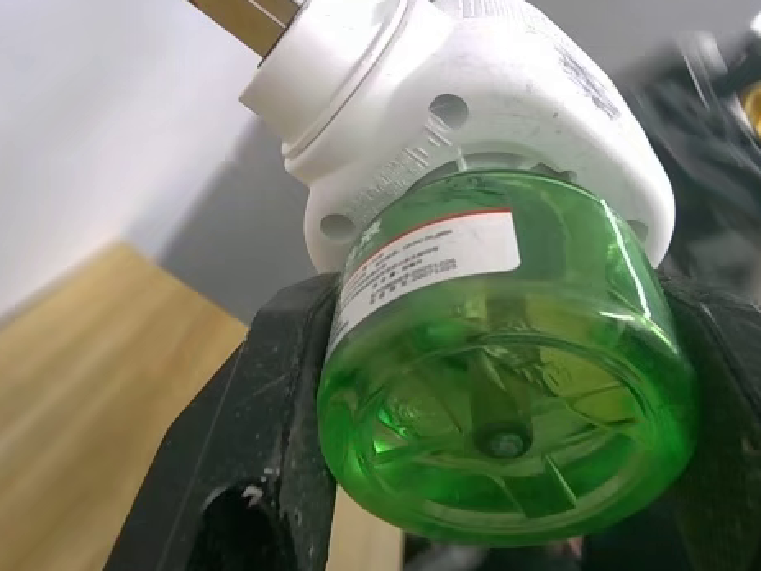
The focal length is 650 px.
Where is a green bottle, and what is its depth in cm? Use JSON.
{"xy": [510, 371], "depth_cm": 6.6}
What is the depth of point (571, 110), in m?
0.09
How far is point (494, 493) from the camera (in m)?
0.08
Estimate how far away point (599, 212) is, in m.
0.08
